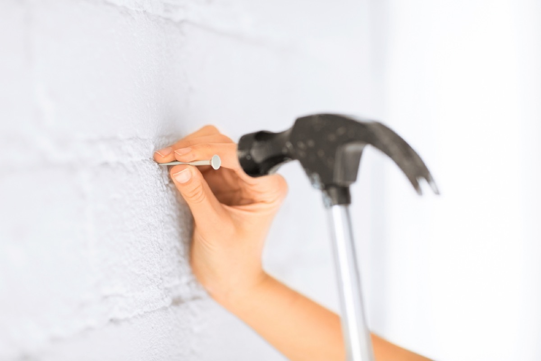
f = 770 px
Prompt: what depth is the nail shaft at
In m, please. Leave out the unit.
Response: 0.543

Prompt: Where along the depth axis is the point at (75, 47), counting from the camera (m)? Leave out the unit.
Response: 0.515

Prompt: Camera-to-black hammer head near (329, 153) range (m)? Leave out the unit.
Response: 0.471

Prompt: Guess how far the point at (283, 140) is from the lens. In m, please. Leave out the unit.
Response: 0.502

